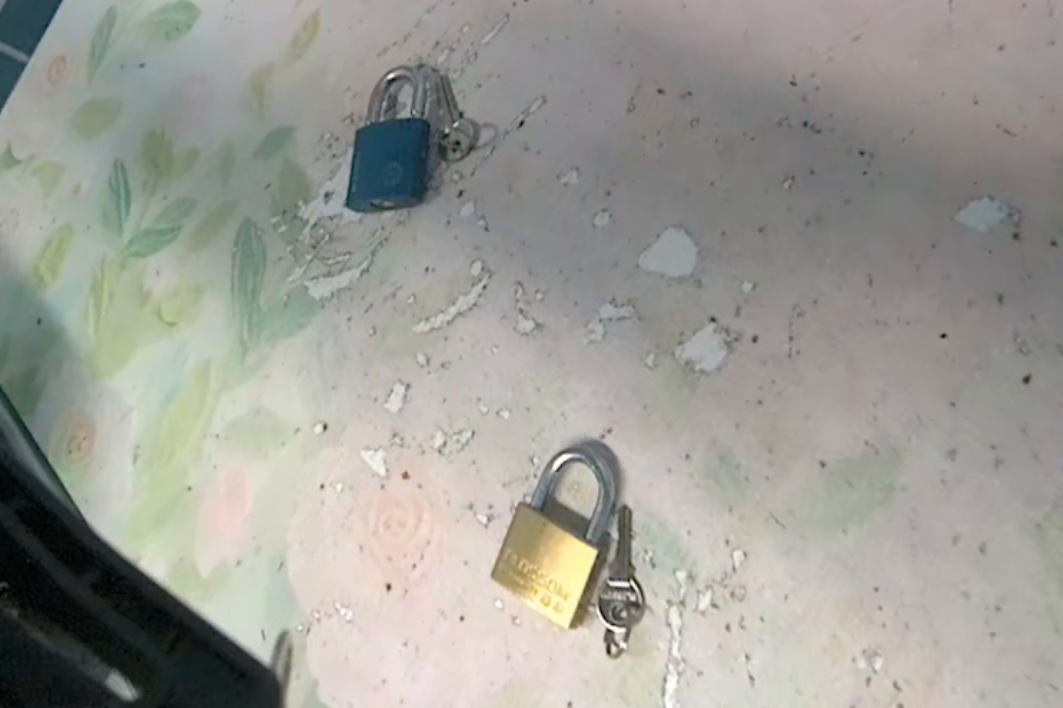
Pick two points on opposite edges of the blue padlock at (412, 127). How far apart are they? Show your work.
True size ≈ 6.6 cm
Endpoints: (346, 201), (449, 87)
Apparent size = sqrt((449 - 346)^2 + (201 - 87)^2) = 154 px
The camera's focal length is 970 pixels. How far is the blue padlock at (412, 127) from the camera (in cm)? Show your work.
Depth = focal length * true size / apparent size = 970 * 6.6 / 154 = 41.6 cm
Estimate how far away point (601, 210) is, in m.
0.367
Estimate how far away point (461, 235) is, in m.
0.399
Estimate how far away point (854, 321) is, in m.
0.304
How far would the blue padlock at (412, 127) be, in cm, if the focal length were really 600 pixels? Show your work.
Depth = focal length * true size / apparent size = 600 * 6.6 / 154 = 25.7 cm
